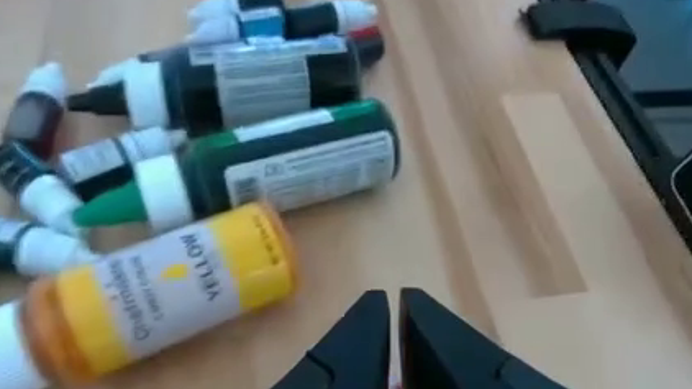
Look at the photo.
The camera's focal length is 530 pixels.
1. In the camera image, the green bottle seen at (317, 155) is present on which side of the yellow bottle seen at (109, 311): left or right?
right
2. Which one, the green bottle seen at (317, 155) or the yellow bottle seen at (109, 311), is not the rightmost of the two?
the yellow bottle
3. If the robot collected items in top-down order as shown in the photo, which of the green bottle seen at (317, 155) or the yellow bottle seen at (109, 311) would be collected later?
the yellow bottle
